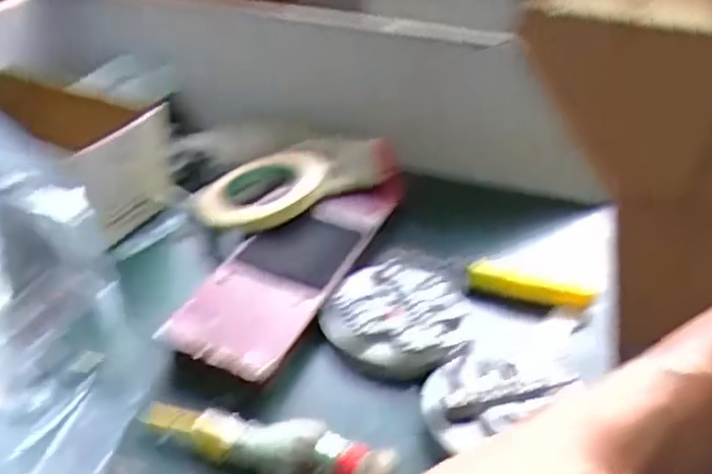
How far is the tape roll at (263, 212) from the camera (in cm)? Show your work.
Edge pixels: (197, 218), (329, 162)
Physical size ≈ 12.5 cm
Size in the image = √((329 - 197)² + (218 - 162)²) = 143 px
Focal length ≈ 700 px
Depth = focal length × physical size / size in the image = 700 × 12.5 / 143 = 61.2 cm
